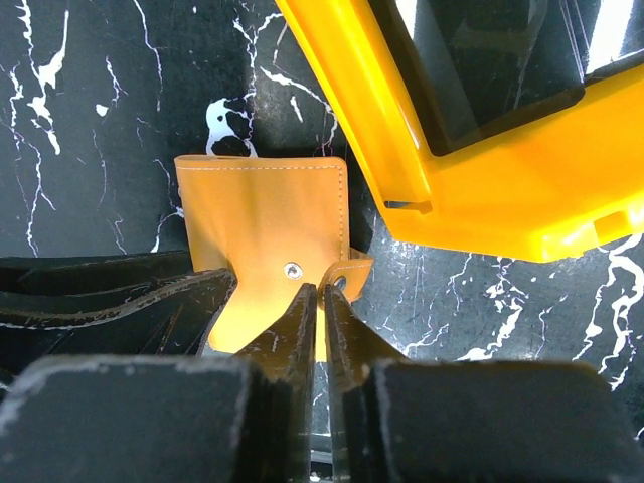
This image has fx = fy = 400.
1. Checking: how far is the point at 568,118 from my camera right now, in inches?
~5.3 inches
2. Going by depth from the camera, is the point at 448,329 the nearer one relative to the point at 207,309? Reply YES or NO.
NO
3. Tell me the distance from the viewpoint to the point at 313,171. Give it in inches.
~6.3 inches
